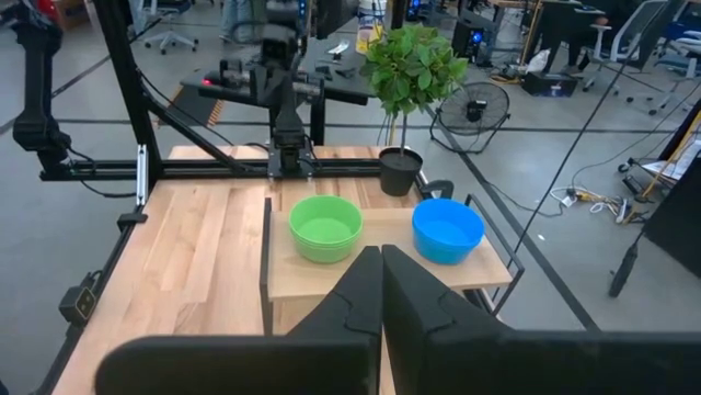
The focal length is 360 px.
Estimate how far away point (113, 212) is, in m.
1.925
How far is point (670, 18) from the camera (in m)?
3.666
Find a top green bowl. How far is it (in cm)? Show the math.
Position in the image: (324, 215)
Edges: (289, 221), (362, 221)
Apparent size = 362 − 289 = 73 px
True size ≈ 12.1 cm
Distance from the camera = focal length × true size / apparent size = 360 × 12.1 / 73 = 59.7 cm
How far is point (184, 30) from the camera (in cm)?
472.0
